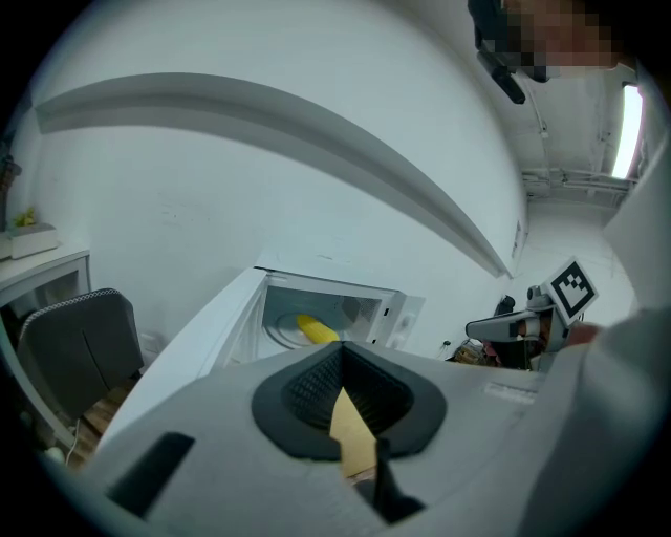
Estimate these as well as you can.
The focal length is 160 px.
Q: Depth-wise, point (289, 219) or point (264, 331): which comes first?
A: point (264, 331)
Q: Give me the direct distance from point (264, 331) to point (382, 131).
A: 78.9 cm
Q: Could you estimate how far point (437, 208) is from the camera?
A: 88.5 cm
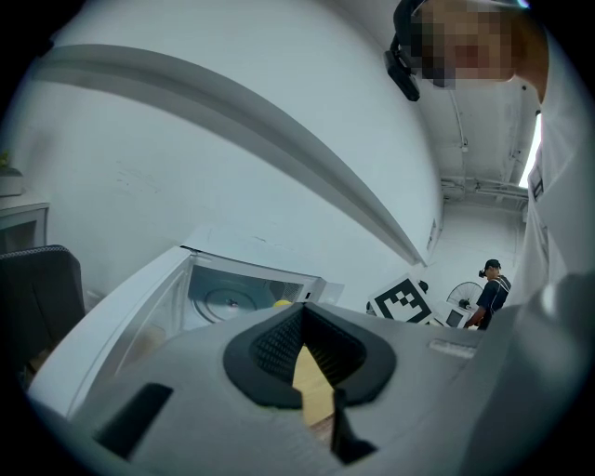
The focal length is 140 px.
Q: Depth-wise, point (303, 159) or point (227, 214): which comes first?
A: point (227, 214)
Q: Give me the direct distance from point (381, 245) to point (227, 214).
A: 131.7 cm
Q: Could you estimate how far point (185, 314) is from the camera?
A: 25.9 cm
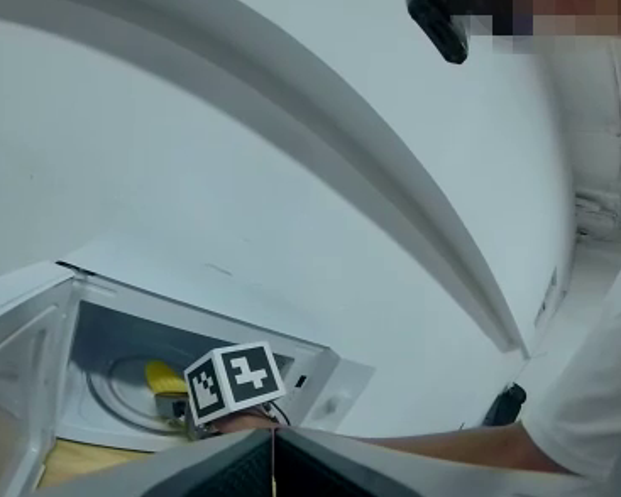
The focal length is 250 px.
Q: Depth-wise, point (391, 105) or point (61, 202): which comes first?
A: point (61, 202)
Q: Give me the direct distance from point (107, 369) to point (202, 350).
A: 22.6 cm
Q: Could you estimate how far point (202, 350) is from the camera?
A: 51.2 cm
